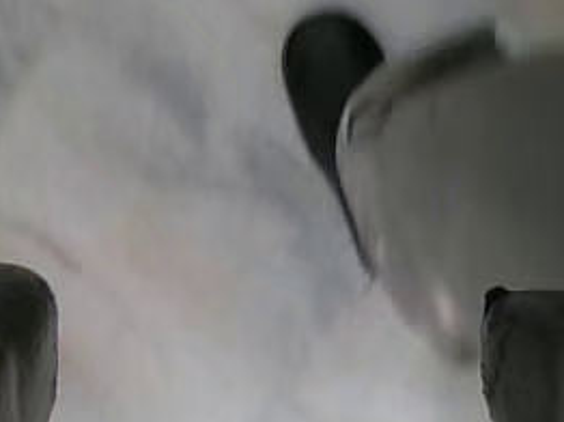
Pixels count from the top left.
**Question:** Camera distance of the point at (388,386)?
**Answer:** About 26 in

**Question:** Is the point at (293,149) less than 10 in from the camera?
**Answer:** No

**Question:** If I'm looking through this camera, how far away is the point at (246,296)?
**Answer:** About 25 in

